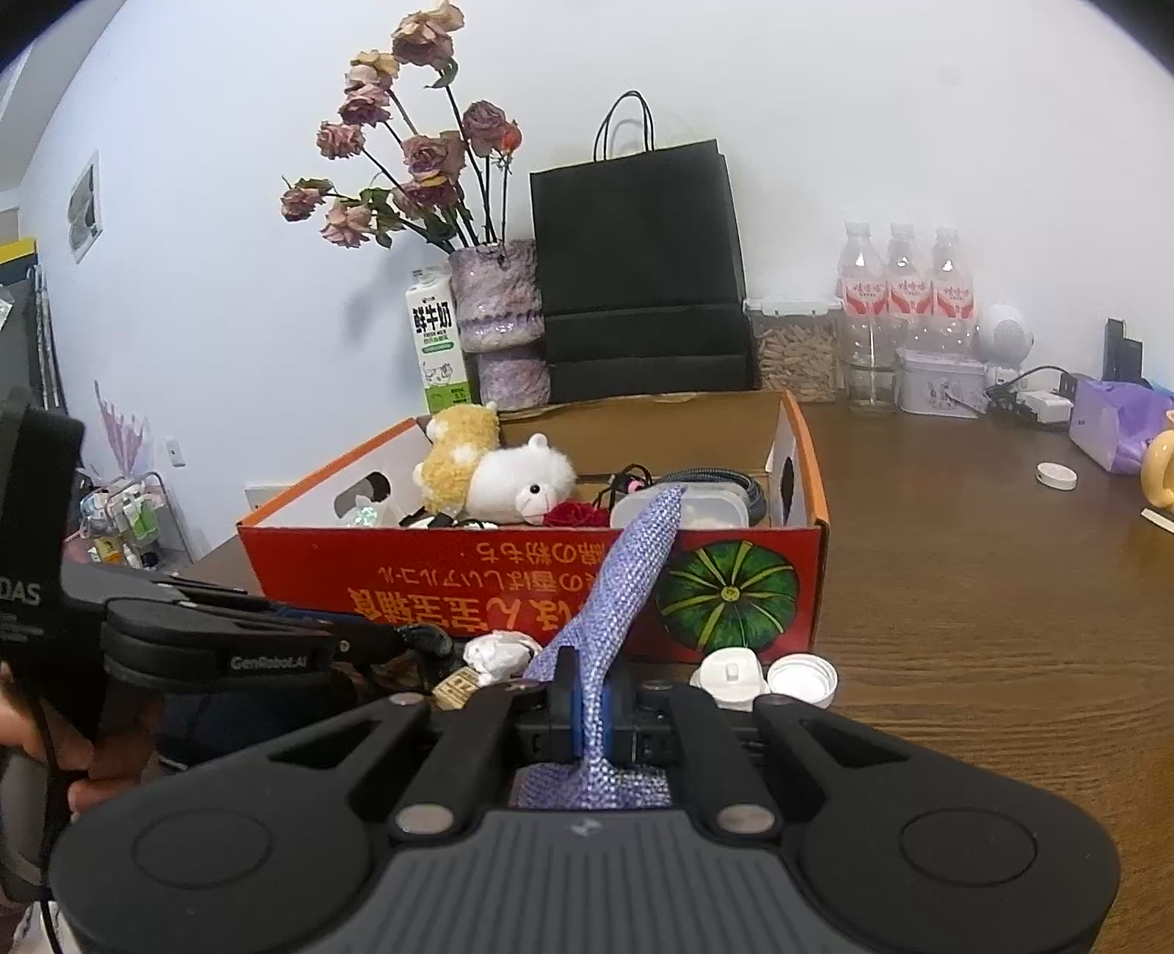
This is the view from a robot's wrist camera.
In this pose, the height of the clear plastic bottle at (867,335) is 19.1cm.
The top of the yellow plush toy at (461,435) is 6.8cm above the tabletop.
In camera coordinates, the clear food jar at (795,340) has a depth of 58.1cm.
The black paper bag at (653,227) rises 29.8cm from the tabletop.
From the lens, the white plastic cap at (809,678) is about 20.8cm away.
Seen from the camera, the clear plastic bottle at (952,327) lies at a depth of 54.0cm.
